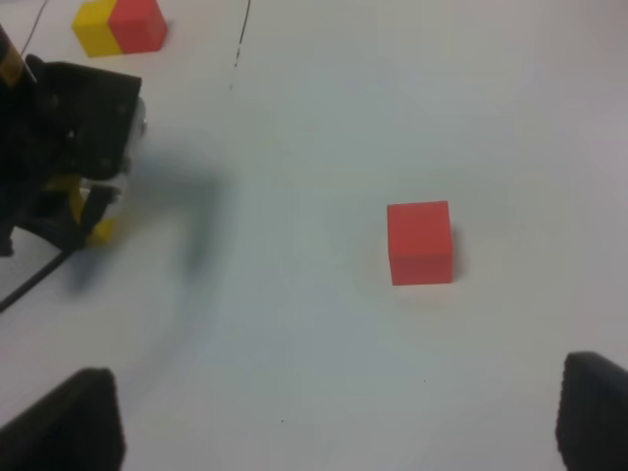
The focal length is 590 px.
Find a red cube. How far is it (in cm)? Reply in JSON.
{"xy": [419, 241], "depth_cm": 33.9}
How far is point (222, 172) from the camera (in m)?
0.447
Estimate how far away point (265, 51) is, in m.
0.537
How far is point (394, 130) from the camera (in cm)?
45.2
